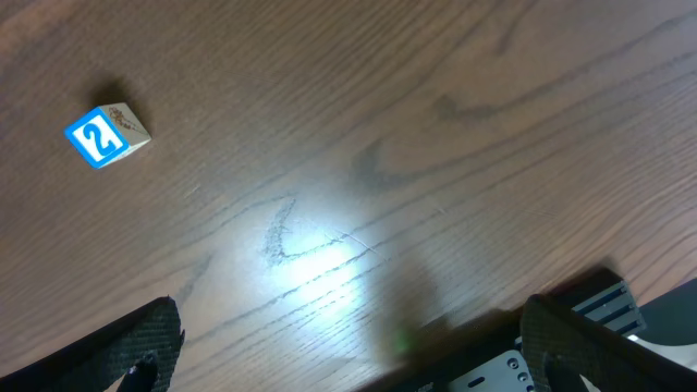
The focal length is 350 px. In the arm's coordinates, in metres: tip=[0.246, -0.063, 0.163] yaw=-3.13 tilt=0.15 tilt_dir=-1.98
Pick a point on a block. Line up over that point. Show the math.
Block: pixel (107, 134)
Where the gripper would land: (332, 172)
Gap right in the image: about -0.140 m
Gap up in the image: about 0.034 m
Image right, in the arm's axes = (cos(yaw), sin(yaw)) = (cos(-3.13), sin(-3.13)) = (-1.000, -0.012)
Image up, in the arm's axes = (-sin(yaw), cos(yaw)) = (0.012, -1.000)
Move = gap right * image right + gap up * image up = -0.140 * (-1.000, -0.012) + 0.034 * (0.012, -1.000) = (0.140, -0.032) m
Goal = tip + move = (0.246, -0.063) + (0.140, -0.032) = (0.386, -0.095) m
Length of the move = sqrt(0.140^2 + (-0.032)^2) = 0.144 m
Already lined up (within 0.02 m)? 0.144 >= 0.02, so no
